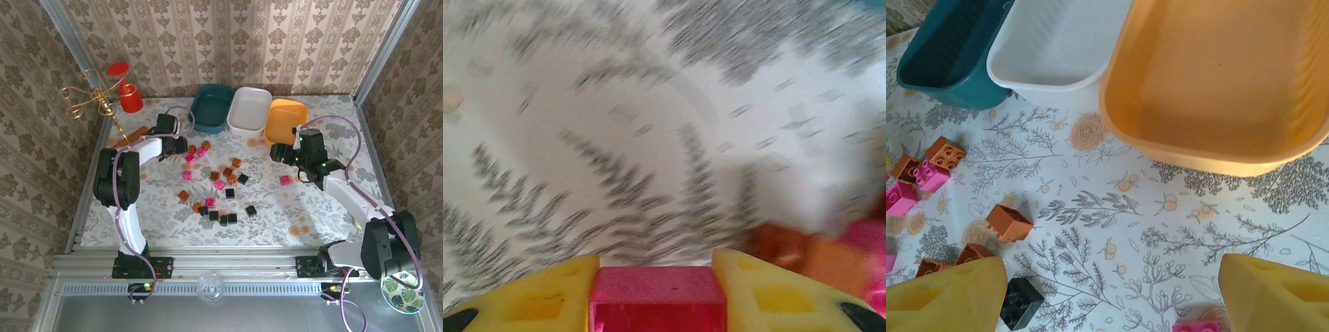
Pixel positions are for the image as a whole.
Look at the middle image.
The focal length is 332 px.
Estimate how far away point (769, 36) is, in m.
0.13
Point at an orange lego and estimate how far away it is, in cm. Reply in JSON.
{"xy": [784, 245], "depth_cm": 9.8}
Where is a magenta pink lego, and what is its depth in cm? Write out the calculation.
Location: (657, 305)
Opposite edges: (589, 308), (726, 308)
Size in pixels = 726 - 589 = 137 px
True size: about 3.0 cm
Distance from the camera = focal length * true size / size in pixels = 332 * 3.0 / 137 = 7.3 cm
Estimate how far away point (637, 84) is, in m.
0.12
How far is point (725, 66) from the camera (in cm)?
12.5
